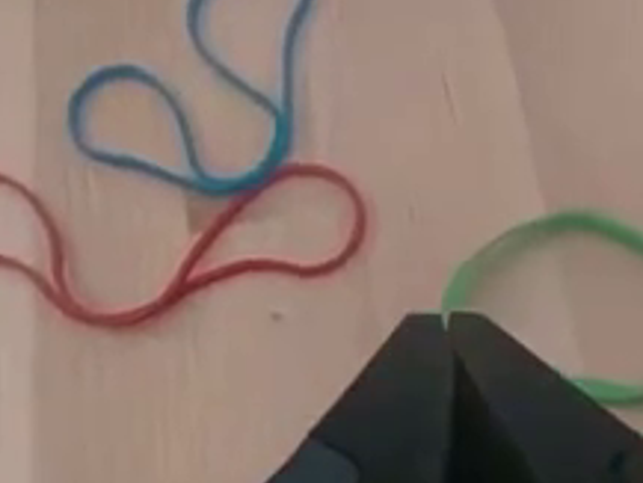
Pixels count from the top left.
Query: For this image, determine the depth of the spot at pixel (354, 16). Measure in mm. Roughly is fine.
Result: Roughly 274 mm
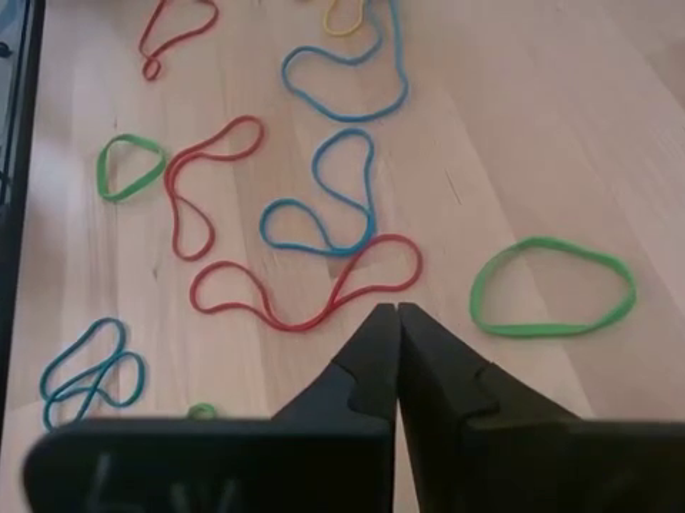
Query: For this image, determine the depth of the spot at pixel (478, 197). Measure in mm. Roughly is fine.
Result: Roughly 233 mm
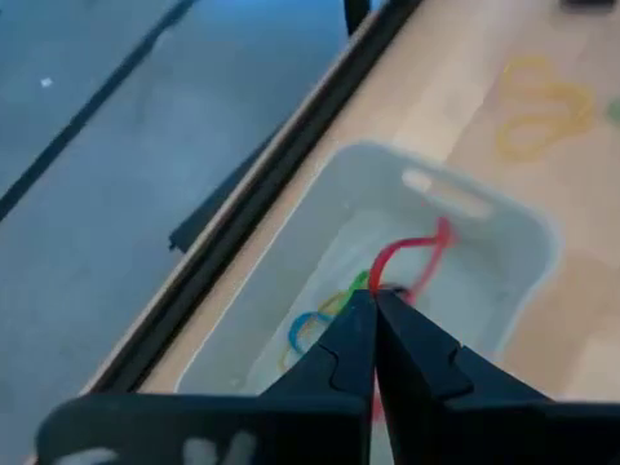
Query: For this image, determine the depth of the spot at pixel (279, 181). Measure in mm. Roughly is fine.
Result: Roughly 333 mm
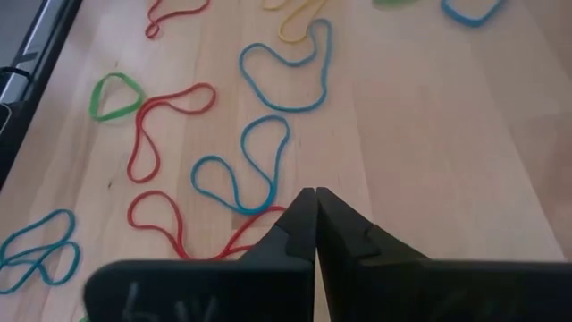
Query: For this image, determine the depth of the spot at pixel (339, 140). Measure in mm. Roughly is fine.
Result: Roughly 210 mm
